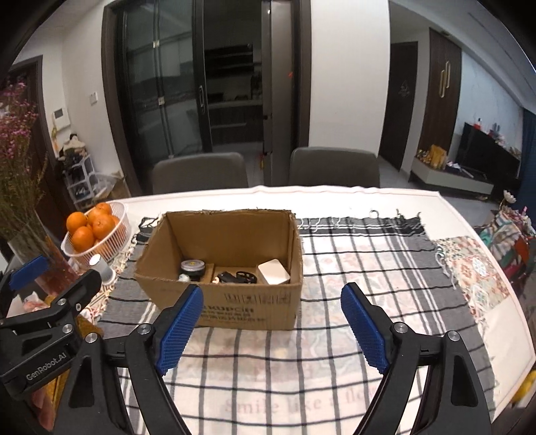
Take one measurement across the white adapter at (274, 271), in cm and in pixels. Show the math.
True size: about 4.2 cm
Edges: (264, 278), (283, 267)
Size in the image = sqrt((283 - 264)^2 + (278 - 267)^2) = 22 px
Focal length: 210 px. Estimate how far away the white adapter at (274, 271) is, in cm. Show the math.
Depth = focal length * true size / size in the image = 210 * 4.2 / 22 = 40.1 cm
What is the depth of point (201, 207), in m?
0.619
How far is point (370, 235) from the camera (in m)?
0.509
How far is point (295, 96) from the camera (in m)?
1.281
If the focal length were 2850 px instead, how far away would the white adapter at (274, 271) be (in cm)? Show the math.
Depth = focal length * true size / size in the image = 2850 * 4.2 / 22 = 544.1 cm
